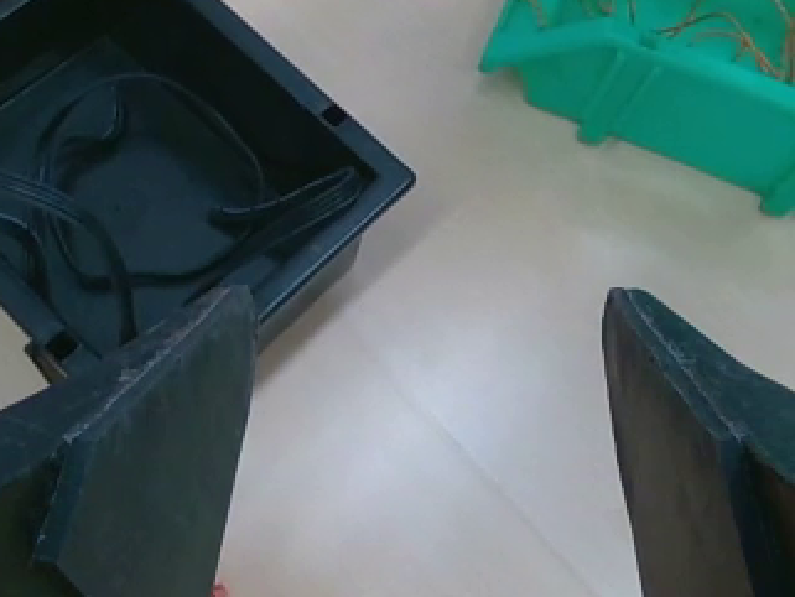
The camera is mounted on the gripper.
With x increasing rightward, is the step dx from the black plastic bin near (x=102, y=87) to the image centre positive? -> yes
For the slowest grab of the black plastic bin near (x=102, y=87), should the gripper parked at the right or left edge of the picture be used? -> right
